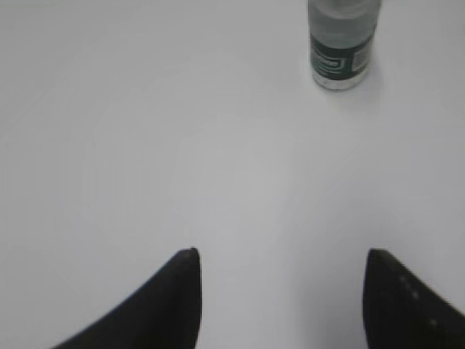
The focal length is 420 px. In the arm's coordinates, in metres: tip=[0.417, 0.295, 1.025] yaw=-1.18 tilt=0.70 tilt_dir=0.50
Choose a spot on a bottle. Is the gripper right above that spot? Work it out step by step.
Bottle: at (344, 6)
Where the gripper would land: (301, 305)
Gap right in the picture ≈ 0.038 m
Gap up in the picture ≈ 0.211 m
Picture right, in the arm's axes = (cos(yaw), sin(yaw)) = (cos(-1.18), sin(-1.18)) = (0.381, -0.925)
Picture up, in the arm's axes = (-sin(yaw), cos(yaw)) = (0.925, 0.381)
Move = gap right × picture right + gap up × picture up = 0.038 × (0.381, -0.925) + 0.211 × (0.925, 0.381) = (0.210, 0.045) m
New position = tip + move = (0.417, 0.295) + (0.210, 0.045) = (0.627, 0.340) m
Length of the move = √(0.210² + 0.045²) = 0.215 m
Lined up (within 0.02 m)? 0.215 ≥ 0.02, so no
